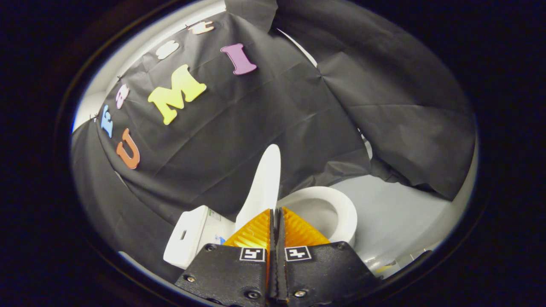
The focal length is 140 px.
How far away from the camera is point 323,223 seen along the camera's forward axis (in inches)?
17.74

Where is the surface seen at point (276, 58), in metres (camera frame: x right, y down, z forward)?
(-0.005, -0.738, 0.683)

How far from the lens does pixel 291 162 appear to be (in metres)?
1.046

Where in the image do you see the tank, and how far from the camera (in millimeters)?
(187, 236), 301 millimeters

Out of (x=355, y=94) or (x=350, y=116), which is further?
(x=350, y=116)

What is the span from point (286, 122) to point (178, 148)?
0.802 meters

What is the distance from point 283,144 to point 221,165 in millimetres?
473

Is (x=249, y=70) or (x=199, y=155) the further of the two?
(x=199, y=155)

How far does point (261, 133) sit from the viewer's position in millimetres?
912

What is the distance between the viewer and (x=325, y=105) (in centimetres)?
82.8

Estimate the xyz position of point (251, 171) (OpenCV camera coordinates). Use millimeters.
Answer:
(-185, 133, 999)

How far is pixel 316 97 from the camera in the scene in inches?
31.91

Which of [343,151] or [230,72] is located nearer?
[230,72]

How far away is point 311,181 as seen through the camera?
1.130 metres

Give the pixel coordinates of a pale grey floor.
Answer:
(396, 213)

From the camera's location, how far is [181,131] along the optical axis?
29.58 inches

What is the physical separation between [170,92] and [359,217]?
152.5 centimetres

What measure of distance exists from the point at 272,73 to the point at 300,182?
0.985 m

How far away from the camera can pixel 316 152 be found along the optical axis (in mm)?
1011
